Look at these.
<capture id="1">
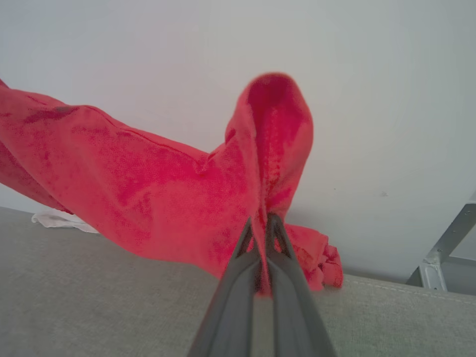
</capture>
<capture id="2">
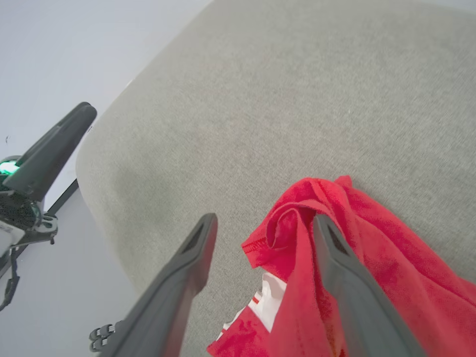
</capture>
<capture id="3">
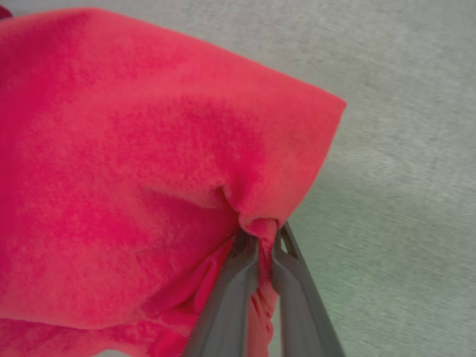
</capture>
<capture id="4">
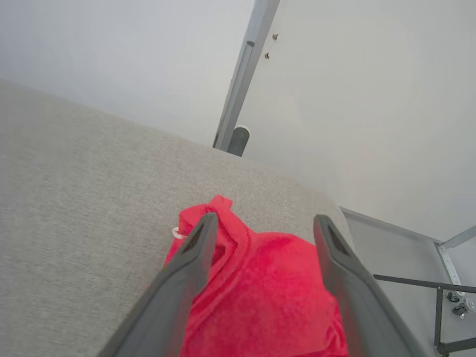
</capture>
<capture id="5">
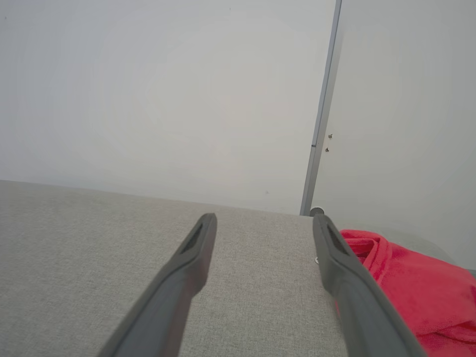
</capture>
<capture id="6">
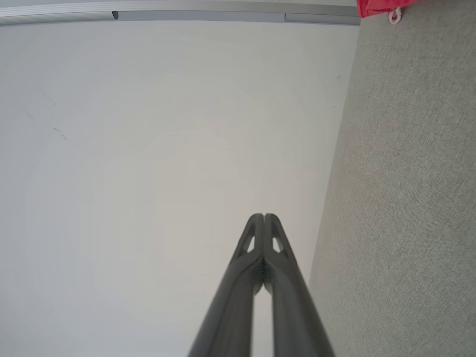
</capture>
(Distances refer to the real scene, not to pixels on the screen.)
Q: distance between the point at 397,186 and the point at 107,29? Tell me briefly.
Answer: ~581 millimeters
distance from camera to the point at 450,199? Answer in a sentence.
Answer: Its depth is about 143 millimeters.
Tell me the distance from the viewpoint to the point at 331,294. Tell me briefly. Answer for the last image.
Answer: Estimated at 370 millimeters.
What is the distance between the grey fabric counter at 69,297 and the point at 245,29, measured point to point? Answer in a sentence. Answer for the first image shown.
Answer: The distance is about 295 millimeters.
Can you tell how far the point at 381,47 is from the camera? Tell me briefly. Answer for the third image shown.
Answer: Around 127 millimeters.
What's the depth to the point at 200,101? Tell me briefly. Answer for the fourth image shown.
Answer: Around 539 millimeters.
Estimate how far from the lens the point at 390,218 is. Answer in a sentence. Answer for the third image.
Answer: The point at 390,218 sits about 120 millimeters away.
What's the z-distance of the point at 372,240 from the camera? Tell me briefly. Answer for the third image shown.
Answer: Close to 121 millimeters.
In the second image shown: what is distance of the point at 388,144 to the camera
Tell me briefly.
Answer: Maybe 202 millimeters.
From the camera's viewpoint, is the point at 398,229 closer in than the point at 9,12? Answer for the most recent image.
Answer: Yep.
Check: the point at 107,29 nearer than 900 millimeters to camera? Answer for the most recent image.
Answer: Yep.
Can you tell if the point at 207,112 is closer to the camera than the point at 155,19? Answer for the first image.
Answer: Nope.
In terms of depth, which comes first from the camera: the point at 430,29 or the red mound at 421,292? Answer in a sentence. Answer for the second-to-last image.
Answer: The red mound at 421,292 is closer.
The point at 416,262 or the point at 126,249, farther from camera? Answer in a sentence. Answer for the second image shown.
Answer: The more distant is the point at 126,249.
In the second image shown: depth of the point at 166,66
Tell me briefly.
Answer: Roughly 453 millimeters from the viewpoint.
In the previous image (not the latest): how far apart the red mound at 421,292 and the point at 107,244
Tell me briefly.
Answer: Close to 391 millimeters.
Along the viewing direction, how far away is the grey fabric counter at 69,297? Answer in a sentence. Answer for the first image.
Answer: I'd estimate 239 millimeters.
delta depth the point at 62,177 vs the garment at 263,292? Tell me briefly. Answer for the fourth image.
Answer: 49 millimeters farther.
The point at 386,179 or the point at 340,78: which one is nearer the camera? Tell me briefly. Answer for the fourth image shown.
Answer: Going with the point at 340,78.
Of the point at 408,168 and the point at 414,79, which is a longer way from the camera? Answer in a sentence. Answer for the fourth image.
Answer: The point at 408,168, it's more distant.
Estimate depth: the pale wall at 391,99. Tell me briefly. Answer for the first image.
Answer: 225 millimeters or so.
